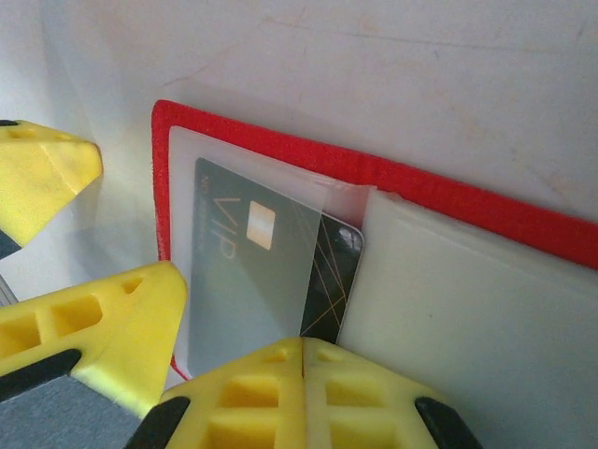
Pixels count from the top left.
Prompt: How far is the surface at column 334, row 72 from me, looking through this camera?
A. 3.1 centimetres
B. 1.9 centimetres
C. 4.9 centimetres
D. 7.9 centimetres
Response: D

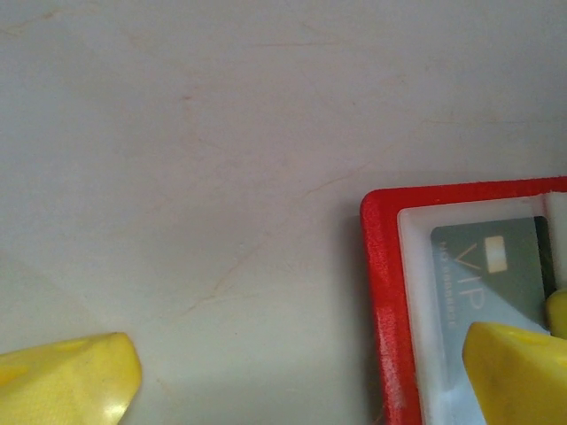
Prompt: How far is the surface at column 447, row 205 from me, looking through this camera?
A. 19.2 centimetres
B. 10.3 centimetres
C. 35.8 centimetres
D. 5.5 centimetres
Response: B

